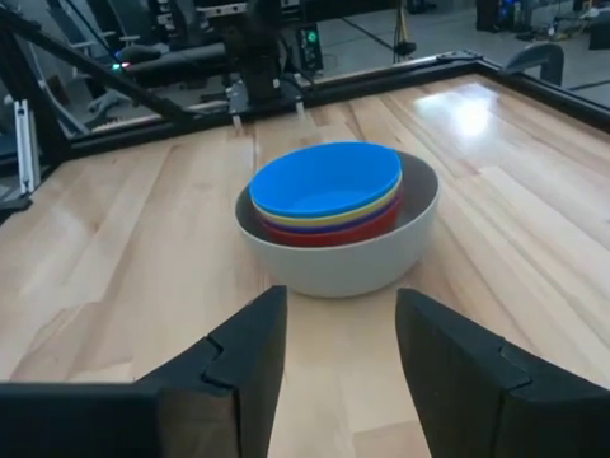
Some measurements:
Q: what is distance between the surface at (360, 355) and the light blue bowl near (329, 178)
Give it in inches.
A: 6.7 in
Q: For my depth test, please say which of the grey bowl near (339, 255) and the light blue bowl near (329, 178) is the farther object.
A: the light blue bowl
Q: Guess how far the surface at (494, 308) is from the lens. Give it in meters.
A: 0.269 m
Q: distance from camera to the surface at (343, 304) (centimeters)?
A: 29.8 cm
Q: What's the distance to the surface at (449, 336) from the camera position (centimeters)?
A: 7.4 cm
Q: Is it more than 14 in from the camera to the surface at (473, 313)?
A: nope
